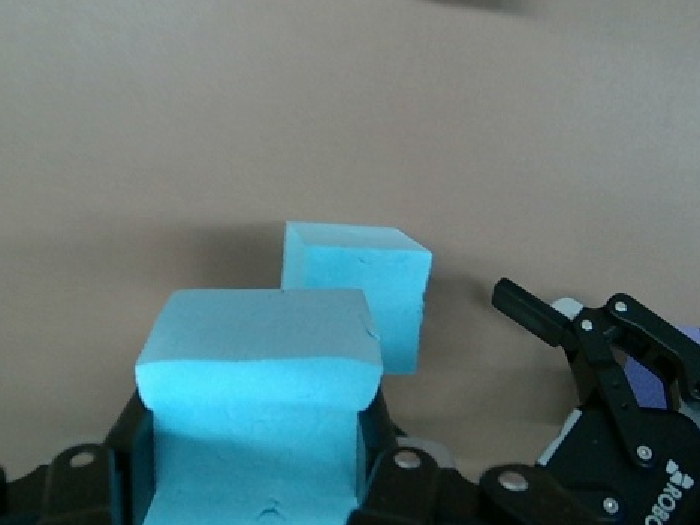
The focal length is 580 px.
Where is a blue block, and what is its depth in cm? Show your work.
Location: (256, 379)
Edges: (154, 416), (356, 416)
Apparent size = 356 - 154 = 202 px
True size ≈ 4.6 cm
Depth = focal length × true size / apparent size = 580 × 4.6 / 202 = 13.2 cm
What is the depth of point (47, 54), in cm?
28.7
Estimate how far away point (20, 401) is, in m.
0.309
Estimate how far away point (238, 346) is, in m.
0.136
